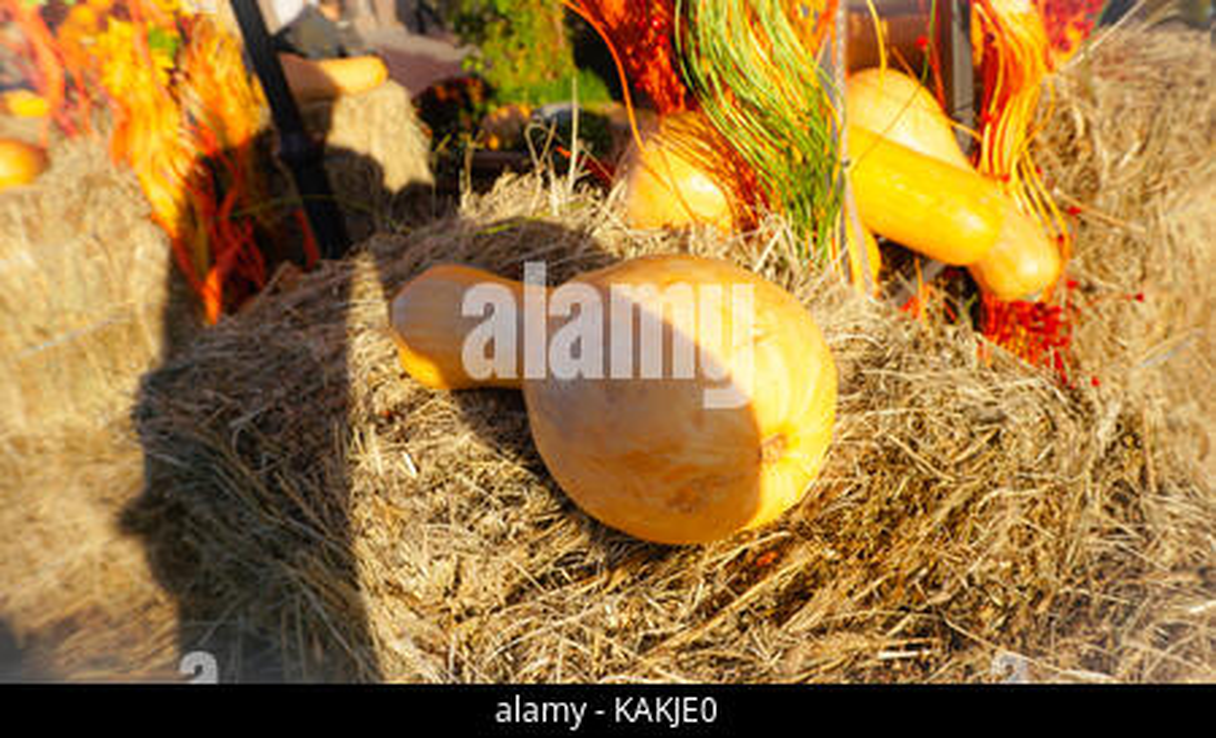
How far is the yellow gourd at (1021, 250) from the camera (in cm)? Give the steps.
Opposite edges: (1039, 219), (996, 299)
Real size ≈ 27.3 cm
Size in the image = √((1039 - 996)² + (299 - 219)²) = 91 px
Focal length ≈ 670 px
Depth = focal length · real size / size in the image = 670 · 27.3 / 91 = 201.0 cm
